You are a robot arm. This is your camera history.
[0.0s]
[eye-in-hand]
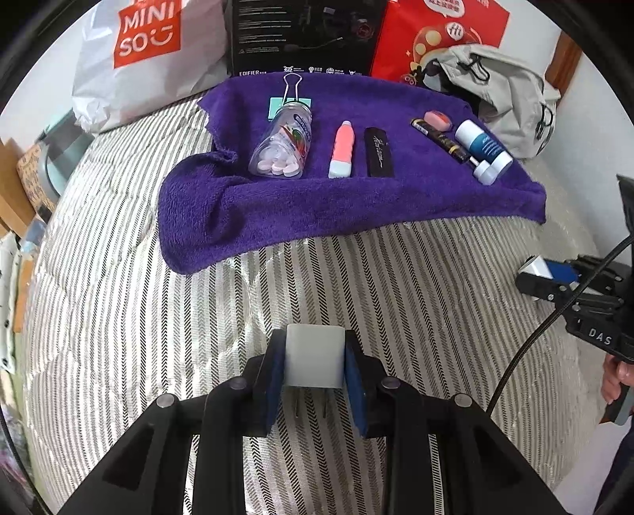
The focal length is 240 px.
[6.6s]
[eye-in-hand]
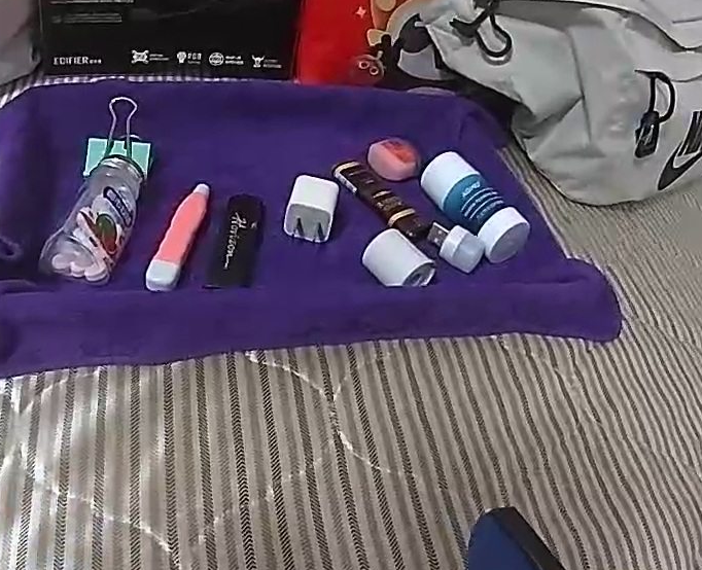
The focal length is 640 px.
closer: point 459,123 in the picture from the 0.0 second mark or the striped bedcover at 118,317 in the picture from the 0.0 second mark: striped bedcover at 118,317 in the picture from the 0.0 second mark
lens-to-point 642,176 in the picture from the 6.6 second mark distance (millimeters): 479
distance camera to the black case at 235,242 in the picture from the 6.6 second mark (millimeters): 348
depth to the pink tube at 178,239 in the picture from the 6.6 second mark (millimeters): 339
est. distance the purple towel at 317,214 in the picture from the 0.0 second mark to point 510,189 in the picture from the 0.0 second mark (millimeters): 182
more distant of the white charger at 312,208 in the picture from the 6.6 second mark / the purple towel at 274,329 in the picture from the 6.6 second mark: white charger
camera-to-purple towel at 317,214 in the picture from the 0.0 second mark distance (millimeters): 141
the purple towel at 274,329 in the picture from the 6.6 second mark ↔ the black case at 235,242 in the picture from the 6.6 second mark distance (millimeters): 67
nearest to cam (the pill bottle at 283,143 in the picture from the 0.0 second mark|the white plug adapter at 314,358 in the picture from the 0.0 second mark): white plug adapter
